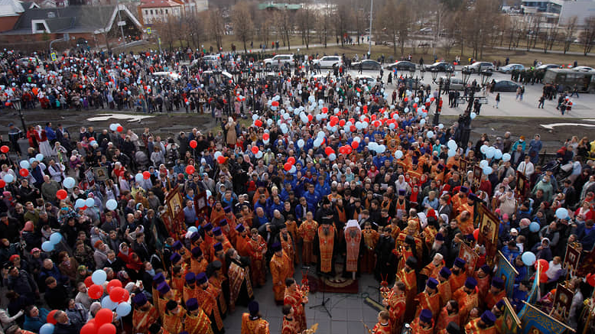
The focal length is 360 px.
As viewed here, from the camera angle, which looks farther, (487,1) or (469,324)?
(487,1)

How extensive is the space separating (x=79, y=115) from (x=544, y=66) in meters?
37.7

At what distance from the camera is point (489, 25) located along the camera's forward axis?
40905mm

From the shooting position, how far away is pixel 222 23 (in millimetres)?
55409

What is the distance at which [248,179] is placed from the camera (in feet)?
35.9

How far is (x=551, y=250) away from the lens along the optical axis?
24.6ft

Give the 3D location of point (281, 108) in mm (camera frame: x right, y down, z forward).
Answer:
(-794, -2916, 18296)

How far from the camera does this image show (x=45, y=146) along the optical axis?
48.0ft

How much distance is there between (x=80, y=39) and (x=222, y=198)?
5289cm

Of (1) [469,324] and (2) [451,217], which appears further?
(2) [451,217]

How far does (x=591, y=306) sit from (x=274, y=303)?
572 centimetres

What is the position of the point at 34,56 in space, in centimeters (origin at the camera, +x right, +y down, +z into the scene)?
(-2906, -1221, 4192)

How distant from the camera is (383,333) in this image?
17.7 ft

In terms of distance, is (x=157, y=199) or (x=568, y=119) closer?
(x=157, y=199)

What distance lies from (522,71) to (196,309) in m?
33.2

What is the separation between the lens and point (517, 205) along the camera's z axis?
904cm

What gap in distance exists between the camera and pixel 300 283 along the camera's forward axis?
8.33 meters

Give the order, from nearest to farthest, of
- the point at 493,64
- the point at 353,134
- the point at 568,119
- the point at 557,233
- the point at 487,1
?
the point at 557,233 < the point at 353,134 < the point at 568,119 < the point at 493,64 < the point at 487,1

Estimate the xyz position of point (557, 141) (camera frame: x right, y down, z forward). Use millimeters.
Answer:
(12699, -1235, 17116)

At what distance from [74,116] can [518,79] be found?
34.2 m

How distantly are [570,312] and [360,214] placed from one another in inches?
167

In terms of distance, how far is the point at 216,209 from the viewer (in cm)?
874

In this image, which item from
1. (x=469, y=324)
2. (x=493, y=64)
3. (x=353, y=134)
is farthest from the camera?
(x=493, y=64)
